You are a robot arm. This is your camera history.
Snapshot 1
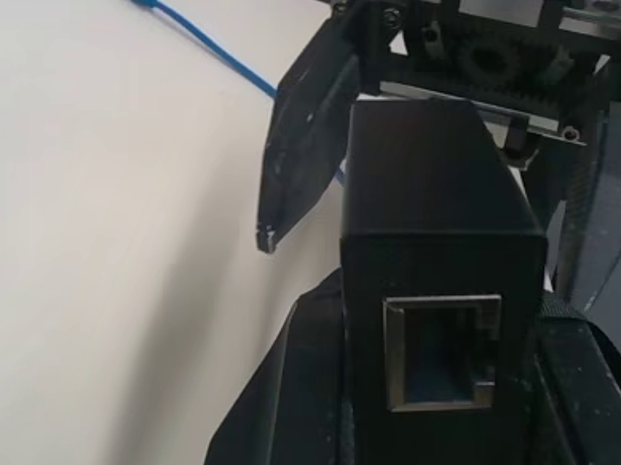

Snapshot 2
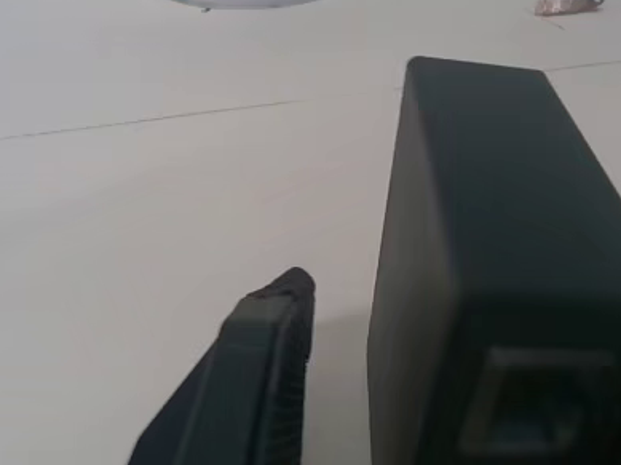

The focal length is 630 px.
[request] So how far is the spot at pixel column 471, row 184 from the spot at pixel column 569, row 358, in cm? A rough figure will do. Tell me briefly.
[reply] Looks like 2 cm.
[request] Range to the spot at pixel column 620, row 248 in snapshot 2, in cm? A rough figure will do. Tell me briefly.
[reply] Maybe 6 cm.
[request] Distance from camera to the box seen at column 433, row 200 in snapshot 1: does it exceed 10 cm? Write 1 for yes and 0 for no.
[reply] 0
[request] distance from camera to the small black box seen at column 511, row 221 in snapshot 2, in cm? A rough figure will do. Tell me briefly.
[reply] 6 cm.
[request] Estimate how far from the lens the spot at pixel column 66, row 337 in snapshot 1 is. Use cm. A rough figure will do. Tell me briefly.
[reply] Looks like 22 cm.
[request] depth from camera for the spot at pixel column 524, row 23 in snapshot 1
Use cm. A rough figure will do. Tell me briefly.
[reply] It's about 13 cm away.
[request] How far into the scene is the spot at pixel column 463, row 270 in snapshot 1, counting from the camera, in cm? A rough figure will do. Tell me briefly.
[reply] Close to 6 cm.
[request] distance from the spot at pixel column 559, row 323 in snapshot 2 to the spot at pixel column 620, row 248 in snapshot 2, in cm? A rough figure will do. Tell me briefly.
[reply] The distance is about 1 cm.
